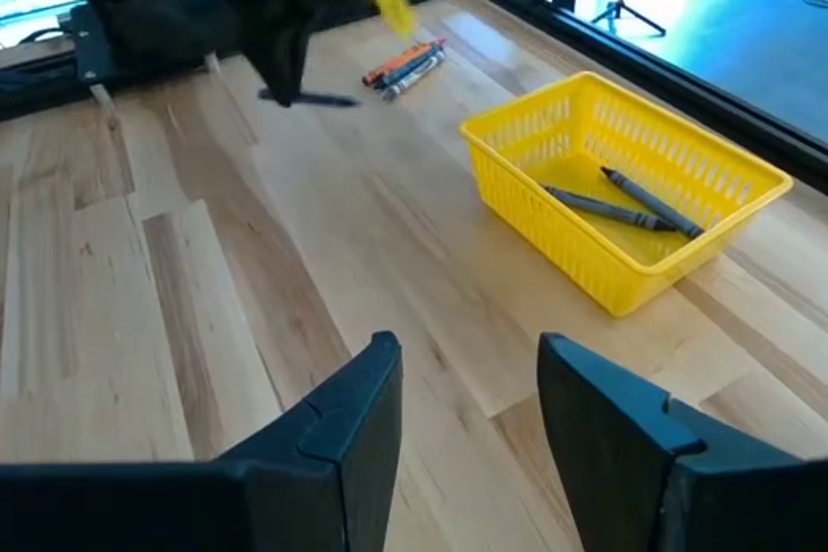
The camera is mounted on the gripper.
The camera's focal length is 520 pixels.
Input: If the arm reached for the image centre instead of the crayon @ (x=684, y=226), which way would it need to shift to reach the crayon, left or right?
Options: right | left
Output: right
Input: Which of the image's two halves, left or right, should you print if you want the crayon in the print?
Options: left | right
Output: right
